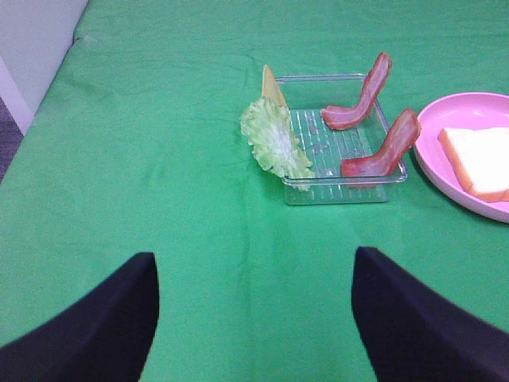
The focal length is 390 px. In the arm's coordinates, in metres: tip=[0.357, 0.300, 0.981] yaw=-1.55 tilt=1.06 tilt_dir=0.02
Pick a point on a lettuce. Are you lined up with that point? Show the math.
Lettuce: pixel (278, 153)
Where the gripper would land if lowered vertically: below the image
Gap right in the image: about 0.034 m
Gap up in the image: about 0.237 m
Image right, in the arm's axes = (cos(yaw), sin(yaw)) = (cos(-1.55), sin(-1.55)) = (0.021, -1.000)
Image up, in the arm's axes = (-sin(yaw), cos(yaw)) = (1.000, 0.021)
Move = gap right * image right + gap up * image up = 0.034 * (0.021, -1.000) + 0.237 * (1.000, 0.021) = (0.238, -0.029) m
Target = tip + move = (0.357, 0.300) + (0.238, -0.029) = (0.595, 0.271) m
Length of the move = sqrt(0.238^2 + (-0.029)^2) = 0.240 m
Lined up (within 0.02 m)? 0.240 >= 0.02, so no
